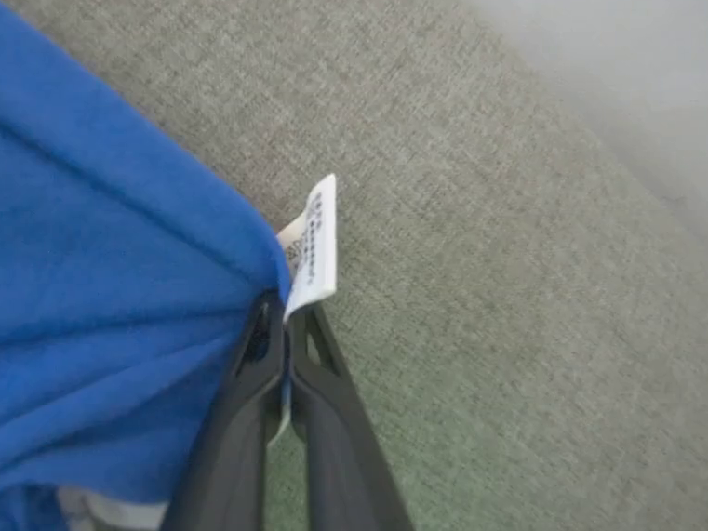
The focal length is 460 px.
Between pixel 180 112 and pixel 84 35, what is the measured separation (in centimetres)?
3.0

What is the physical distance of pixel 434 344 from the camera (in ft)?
0.444

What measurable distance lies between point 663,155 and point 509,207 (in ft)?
0.465

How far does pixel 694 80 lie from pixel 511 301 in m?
0.138

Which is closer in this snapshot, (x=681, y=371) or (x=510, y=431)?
(x=510, y=431)

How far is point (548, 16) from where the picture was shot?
211 mm

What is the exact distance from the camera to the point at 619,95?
0.228 metres

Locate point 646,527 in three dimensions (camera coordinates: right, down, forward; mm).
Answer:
(96, 87, 166)

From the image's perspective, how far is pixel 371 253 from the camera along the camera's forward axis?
0.422 feet

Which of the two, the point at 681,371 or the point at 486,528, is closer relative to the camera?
the point at 486,528

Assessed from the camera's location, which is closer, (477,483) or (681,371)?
(477,483)

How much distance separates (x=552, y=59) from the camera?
229 millimetres

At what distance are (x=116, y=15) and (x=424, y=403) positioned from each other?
13.2 centimetres

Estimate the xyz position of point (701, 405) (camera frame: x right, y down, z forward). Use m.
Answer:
(0.126, 0.051, 0.185)

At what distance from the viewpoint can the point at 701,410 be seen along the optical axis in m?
0.185

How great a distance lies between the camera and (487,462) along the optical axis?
139mm

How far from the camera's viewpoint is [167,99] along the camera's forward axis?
11.1 centimetres
